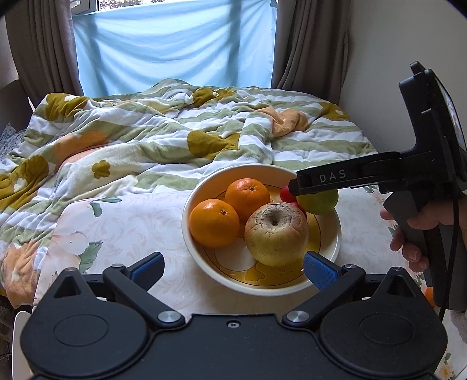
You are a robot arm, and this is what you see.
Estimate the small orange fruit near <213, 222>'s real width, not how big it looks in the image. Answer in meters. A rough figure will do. 0.06
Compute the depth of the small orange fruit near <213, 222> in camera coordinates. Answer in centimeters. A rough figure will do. 23
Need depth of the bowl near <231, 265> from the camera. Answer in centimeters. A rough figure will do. 24
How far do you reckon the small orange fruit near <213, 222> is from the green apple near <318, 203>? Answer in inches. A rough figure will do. 5
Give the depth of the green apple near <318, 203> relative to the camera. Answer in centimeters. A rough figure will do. 25
